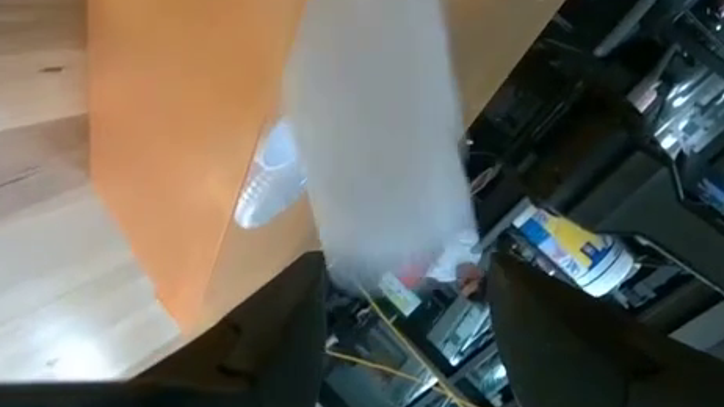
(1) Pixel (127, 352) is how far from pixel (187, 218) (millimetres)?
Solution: The distance is about 238 mm.
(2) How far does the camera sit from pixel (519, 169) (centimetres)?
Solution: The depth is 34.7 cm.
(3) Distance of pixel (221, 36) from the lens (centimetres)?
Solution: Pixel (221, 36) sits about 9.4 cm away.
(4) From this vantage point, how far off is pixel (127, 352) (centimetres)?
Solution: Roughly 32.9 cm.
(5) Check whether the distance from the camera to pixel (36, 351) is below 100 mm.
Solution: no
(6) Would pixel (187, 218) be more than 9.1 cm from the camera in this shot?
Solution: yes
